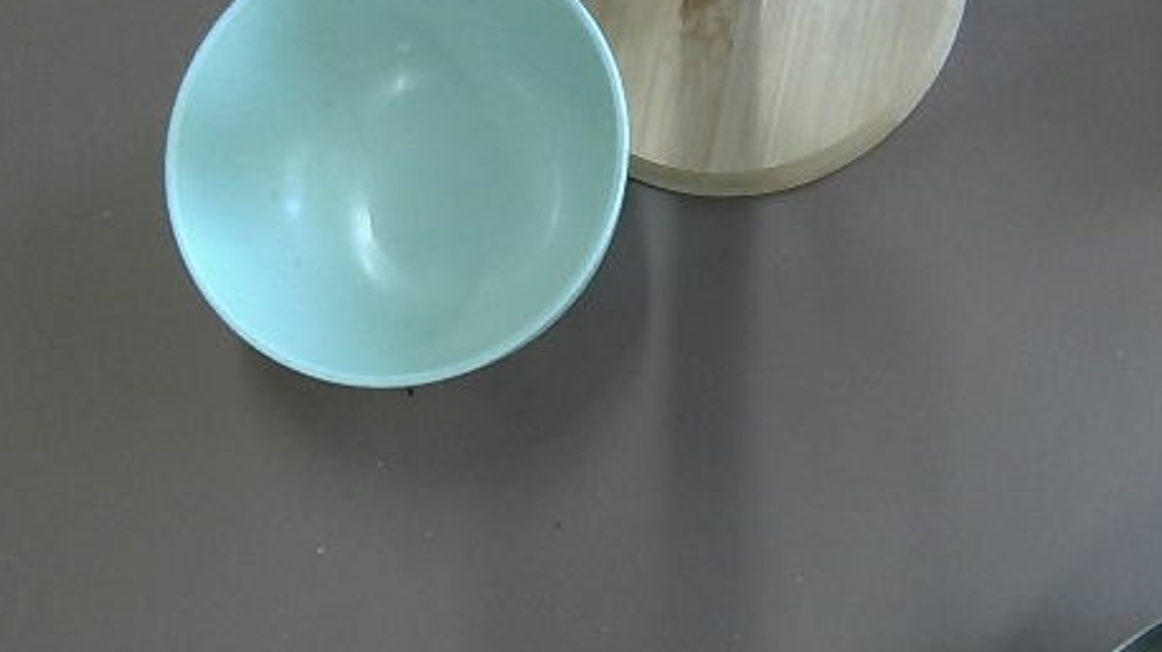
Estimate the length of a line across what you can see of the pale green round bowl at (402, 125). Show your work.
Real size ≈ 13.5 cm
Opposite edges: (166, 156), (627, 156)
Size in the image = 627 - 166 = 461 px
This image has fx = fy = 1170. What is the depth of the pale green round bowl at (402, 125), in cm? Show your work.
Depth = focal length * real size / size in the image = 1170 * 13.5 / 461 = 34.3 cm
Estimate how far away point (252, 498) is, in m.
0.383
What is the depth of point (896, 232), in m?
0.370
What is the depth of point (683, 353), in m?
0.373
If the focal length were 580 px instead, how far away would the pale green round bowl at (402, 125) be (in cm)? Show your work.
Depth = focal length * real size / size in the image = 580 * 13.5 / 461 = 17.0 cm
